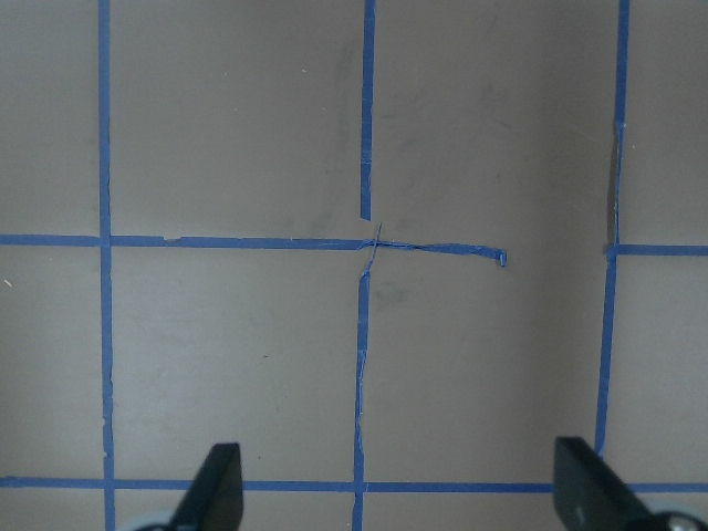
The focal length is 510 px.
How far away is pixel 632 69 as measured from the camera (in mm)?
476

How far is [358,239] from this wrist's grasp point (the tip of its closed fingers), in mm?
335

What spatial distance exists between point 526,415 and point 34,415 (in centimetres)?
47.5

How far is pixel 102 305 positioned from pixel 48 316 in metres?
0.053

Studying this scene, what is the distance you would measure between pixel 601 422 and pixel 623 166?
249 millimetres

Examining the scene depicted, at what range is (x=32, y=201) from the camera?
18.65 inches

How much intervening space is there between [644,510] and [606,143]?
442 millimetres

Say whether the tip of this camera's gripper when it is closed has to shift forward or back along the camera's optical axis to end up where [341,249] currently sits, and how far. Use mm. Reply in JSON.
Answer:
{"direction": "forward", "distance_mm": 326}

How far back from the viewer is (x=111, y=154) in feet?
1.550

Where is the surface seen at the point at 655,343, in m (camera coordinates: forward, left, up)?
(0.499, -0.291, -0.076)

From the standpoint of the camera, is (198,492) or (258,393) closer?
(198,492)

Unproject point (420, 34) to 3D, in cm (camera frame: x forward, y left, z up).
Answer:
(47.0, -5.9, 21.1)

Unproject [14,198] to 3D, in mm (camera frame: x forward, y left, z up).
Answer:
(473, 315, 62)

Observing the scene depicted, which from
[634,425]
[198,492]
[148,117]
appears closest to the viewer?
[198,492]

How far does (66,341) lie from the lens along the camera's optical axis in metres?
0.486

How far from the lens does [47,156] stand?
470mm

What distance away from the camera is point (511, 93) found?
0.476 meters

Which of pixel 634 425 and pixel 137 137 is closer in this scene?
pixel 137 137

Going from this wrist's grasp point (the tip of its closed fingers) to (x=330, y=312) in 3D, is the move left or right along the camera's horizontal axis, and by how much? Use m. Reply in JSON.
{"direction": "left", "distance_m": 0.037}

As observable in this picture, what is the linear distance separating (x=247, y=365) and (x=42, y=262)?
0.699ft

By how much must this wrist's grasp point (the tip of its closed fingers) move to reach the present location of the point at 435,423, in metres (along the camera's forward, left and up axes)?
(0.342, -0.065, -0.096)

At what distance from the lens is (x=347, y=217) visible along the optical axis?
1.585 feet

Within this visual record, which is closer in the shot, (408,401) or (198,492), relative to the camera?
(198,492)

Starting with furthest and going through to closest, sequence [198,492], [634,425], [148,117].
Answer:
1. [634,425]
2. [148,117]
3. [198,492]

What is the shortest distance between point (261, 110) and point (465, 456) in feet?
1.262

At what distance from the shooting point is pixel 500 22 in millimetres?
471

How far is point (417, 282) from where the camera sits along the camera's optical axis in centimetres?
49.0
